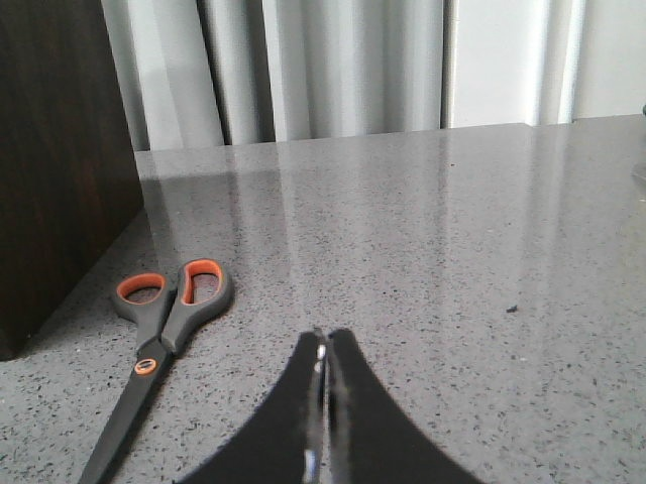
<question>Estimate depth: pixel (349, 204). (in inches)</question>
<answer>19.1 in, roughly.</answer>
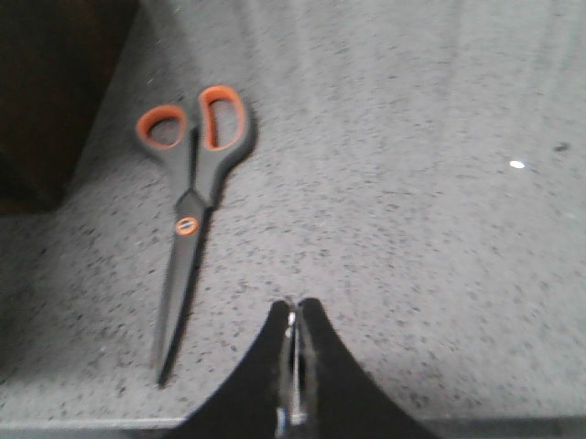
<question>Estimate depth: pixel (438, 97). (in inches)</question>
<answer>11.3 in, roughly.</answer>
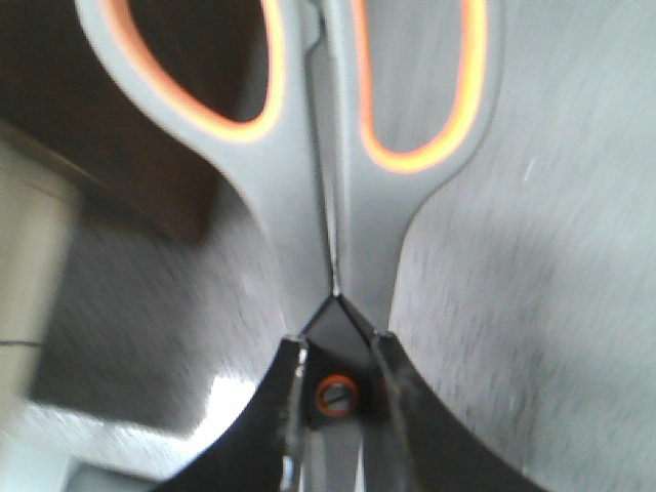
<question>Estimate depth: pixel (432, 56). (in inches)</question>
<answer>12.6 in, roughly.</answer>
